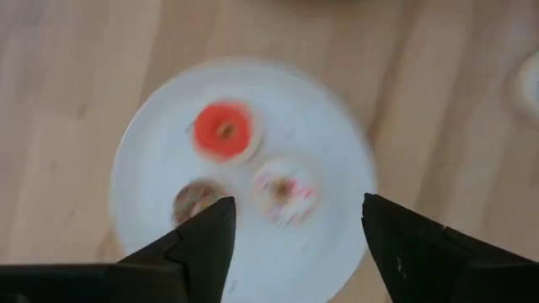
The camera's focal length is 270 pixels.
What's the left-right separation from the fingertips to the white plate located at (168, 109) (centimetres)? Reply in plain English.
Measured sideways from the fingers, the position of the white plate located at (168, 109) is 9 centimetres to the left.
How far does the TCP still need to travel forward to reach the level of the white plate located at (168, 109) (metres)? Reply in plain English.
Measured along the approach axis, the fingertips are short of the white plate located at (168, 109) by 0.12 metres.
